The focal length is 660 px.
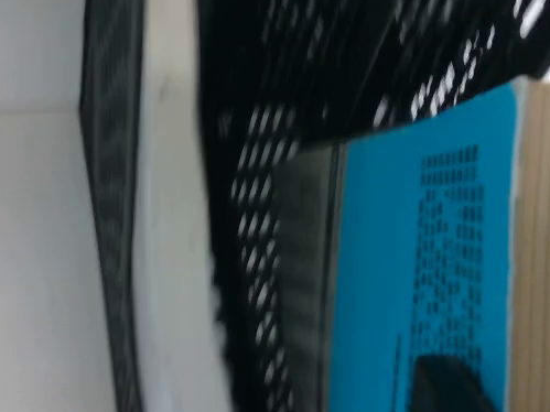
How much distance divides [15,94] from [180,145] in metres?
0.31

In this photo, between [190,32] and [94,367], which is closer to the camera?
[190,32]

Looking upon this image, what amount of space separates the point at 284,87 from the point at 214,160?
3.91 inches

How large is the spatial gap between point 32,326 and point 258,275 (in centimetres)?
16.3

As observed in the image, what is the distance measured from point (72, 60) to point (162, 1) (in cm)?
25.8

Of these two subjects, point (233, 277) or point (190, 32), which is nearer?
point (190, 32)

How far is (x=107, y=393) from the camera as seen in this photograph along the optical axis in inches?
16.85

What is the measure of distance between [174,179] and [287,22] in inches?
5.64

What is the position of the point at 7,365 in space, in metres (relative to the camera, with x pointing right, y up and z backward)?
(-0.168, -0.100, -0.413)

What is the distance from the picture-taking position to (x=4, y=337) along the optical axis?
0.42 m

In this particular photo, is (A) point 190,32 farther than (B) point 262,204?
No

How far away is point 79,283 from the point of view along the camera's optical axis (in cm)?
44.7

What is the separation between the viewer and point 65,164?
47.3cm

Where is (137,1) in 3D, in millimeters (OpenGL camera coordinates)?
(-42, 62, -205)

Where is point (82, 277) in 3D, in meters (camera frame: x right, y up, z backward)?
(-0.131, -0.048, -0.448)

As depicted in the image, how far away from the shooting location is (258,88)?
0.34m

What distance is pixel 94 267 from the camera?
1.489 ft

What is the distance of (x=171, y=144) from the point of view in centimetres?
19.1

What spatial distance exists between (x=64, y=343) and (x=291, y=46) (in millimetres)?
249

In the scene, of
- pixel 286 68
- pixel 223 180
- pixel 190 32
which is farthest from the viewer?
pixel 223 180

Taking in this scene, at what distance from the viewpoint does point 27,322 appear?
1.398 ft

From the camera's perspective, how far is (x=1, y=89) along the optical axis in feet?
1.47

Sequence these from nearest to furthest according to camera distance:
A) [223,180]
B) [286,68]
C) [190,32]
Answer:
[190,32] → [286,68] → [223,180]
